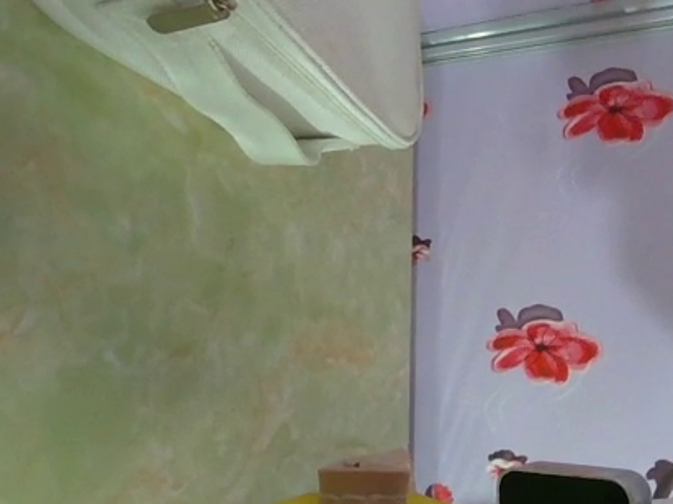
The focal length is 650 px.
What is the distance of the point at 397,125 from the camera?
1.271ft

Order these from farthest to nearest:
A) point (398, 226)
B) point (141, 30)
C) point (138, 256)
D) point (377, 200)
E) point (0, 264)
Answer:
point (398, 226) → point (377, 200) → point (138, 256) → point (141, 30) → point (0, 264)

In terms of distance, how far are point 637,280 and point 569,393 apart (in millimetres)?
143

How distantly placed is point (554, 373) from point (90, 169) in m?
0.57

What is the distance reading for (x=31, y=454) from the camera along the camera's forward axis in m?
0.25

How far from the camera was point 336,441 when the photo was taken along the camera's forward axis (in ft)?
1.69

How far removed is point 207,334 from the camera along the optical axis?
1.193 ft

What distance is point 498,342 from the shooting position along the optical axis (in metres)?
0.73

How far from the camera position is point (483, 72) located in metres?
0.79

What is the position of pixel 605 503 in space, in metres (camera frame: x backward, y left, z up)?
(-0.185, -0.080, -0.075)

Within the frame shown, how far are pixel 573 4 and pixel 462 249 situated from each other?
297 mm

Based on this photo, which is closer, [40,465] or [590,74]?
[40,465]

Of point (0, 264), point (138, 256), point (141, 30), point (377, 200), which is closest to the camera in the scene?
point (0, 264)

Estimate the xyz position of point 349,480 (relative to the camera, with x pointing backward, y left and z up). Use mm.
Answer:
(-64, -1, -23)

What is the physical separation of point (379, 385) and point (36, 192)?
16.35 inches

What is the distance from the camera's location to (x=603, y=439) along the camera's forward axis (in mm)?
671

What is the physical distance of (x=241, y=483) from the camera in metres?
0.39

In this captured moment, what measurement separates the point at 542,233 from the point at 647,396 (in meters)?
0.21

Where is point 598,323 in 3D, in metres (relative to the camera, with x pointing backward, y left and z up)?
(-0.691, -0.286, -0.078)

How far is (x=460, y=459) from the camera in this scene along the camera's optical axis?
727mm

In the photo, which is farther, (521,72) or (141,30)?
(521,72)

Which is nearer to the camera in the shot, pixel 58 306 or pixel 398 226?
pixel 58 306

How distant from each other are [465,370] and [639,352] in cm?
18.8
